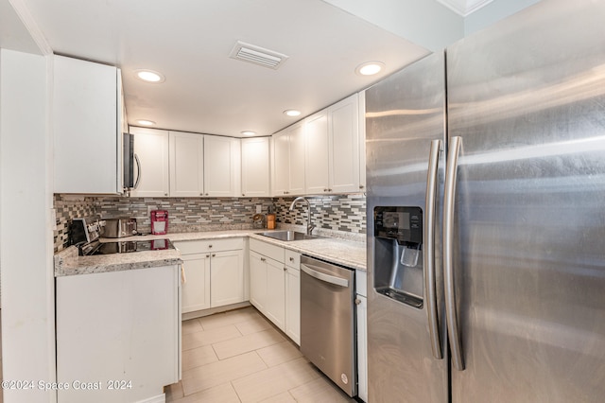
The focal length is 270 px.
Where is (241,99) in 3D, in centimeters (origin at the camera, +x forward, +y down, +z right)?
(237, -88, -53)

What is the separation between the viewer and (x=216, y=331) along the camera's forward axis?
277 cm

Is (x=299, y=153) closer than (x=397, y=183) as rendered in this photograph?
No

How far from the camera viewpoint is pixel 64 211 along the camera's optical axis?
202 cm

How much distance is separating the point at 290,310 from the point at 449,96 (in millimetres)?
2050

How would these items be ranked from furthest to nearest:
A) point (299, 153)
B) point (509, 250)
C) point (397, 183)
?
point (299, 153), point (397, 183), point (509, 250)

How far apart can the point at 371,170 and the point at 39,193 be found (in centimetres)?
176

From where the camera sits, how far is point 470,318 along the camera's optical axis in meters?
0.95

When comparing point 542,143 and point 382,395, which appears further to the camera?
point 382,395

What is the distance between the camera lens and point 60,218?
1.87 meters

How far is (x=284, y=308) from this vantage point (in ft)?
8.29

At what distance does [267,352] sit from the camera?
236cm

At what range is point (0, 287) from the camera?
4.57 feet

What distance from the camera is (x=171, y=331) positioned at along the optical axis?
5.88ft

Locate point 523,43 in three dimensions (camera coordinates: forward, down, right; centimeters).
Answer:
(83, -48, 67)

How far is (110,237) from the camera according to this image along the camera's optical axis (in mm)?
3004

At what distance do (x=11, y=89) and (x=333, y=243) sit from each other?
2345 millimetres

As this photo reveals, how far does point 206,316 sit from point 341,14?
3.17 m

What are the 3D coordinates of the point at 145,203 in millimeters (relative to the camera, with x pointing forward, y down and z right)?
(3420, 30, -1968)

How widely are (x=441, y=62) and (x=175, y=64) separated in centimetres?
157

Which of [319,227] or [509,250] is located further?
[319,227]

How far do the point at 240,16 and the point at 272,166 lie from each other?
7.63ft

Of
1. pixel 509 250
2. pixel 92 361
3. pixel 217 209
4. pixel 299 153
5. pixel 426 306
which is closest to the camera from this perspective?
pixel 509 250
